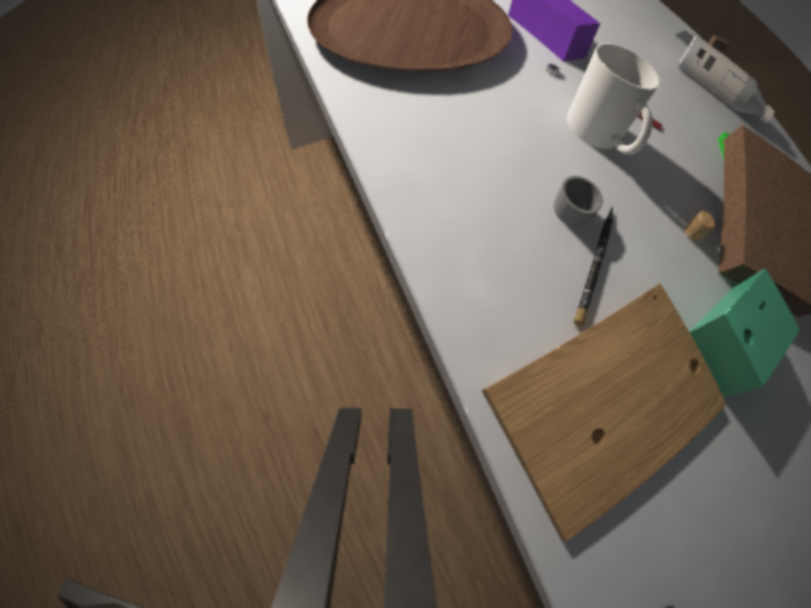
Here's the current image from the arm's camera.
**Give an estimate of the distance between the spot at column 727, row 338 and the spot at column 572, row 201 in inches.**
8

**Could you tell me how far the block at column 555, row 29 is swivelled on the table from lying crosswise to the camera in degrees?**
61

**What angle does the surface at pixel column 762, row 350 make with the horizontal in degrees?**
0

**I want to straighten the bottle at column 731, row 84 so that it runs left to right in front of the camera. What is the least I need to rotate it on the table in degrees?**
38

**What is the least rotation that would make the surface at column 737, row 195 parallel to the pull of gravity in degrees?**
1

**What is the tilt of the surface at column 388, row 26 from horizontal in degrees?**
0

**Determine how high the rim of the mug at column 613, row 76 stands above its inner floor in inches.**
4

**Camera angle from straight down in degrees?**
21

